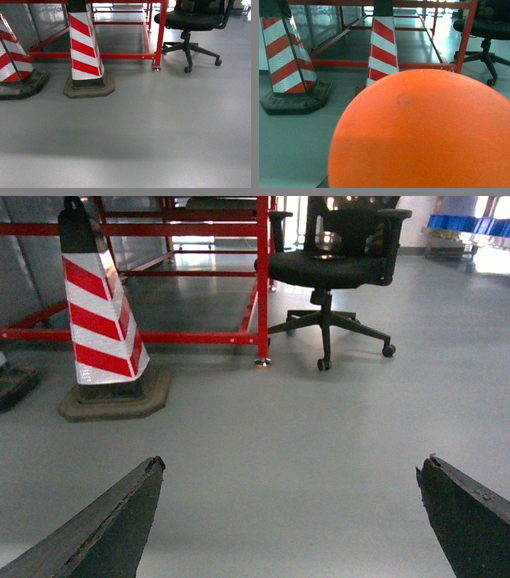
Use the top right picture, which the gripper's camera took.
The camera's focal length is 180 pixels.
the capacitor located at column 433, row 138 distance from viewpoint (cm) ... 7
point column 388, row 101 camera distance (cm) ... 8
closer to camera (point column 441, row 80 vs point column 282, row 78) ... point column 441, row 80
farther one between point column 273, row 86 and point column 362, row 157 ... point column 273, row 86
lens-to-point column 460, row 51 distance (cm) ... 127
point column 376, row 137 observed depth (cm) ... 7
